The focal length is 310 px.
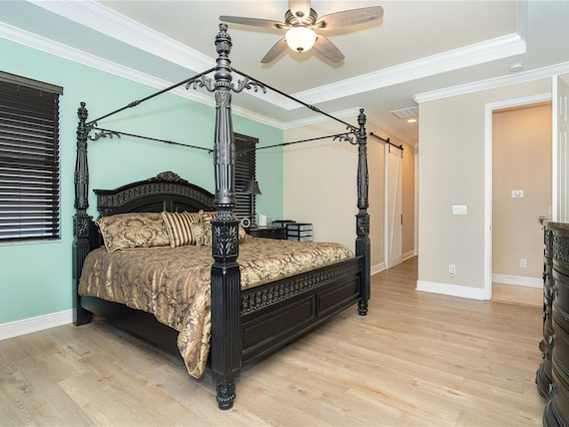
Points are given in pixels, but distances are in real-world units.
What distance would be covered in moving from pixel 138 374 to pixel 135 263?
2.67 ft

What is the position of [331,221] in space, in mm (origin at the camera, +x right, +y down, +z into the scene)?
(813, 131, 5348)

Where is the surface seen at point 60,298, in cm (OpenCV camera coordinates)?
(-223, 84, 312)

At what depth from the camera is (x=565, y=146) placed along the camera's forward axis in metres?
2.77

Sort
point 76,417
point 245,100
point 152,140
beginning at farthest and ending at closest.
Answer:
point 245,100, point 152,140, point 76,417

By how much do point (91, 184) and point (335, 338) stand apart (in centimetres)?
295

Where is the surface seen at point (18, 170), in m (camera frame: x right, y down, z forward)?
(-2.43, -0.39, 2.87)

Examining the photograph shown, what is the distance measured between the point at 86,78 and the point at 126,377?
117 inches

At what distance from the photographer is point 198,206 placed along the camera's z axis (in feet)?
13.8

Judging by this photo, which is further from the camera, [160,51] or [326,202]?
[326,202]

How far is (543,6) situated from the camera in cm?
242

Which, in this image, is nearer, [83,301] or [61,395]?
[61,395]

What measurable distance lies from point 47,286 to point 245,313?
2.30 metres

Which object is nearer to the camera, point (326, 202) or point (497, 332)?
point (497, 332)

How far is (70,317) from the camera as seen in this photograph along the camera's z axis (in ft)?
10.4

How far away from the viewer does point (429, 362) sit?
2301 mm

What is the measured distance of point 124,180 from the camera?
363 cm

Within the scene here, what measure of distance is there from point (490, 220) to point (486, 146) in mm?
940

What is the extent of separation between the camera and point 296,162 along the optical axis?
18.9 feet

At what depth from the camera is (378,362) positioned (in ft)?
7.57

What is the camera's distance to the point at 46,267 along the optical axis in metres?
3.03

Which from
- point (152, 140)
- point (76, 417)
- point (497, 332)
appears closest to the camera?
point (76, 417)

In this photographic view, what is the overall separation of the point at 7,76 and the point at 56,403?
2744 millimetres
